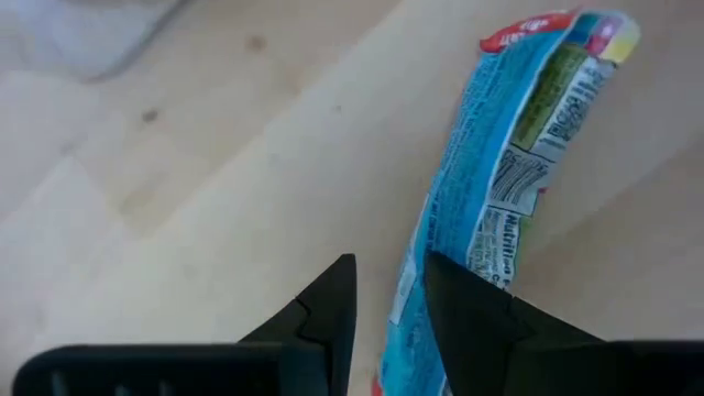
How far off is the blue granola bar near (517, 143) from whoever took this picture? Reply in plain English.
The depth at the blue granola bar near (517, 143) is 0.094 metres.
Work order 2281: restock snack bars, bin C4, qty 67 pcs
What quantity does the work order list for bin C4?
67 pcs
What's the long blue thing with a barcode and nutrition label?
A wrapped snack bar
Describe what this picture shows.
Two black gripper fingers are over a light wood surface, near a blue packaged snack bar lying with its printed label up, with a blurry whitish object in the top left corner.
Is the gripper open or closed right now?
The gripper is open, with a gap between its two fingers.
